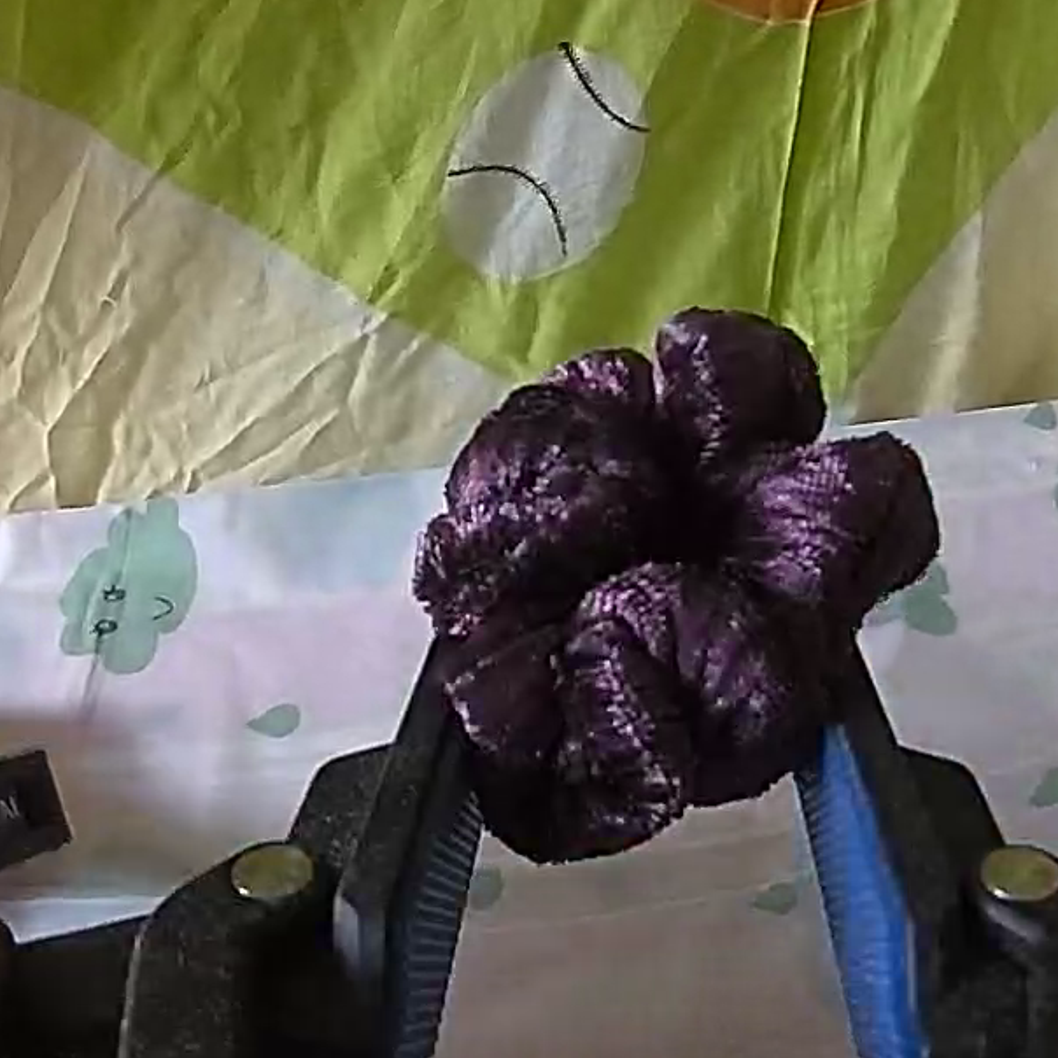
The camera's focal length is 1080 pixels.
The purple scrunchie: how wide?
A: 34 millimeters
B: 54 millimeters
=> B
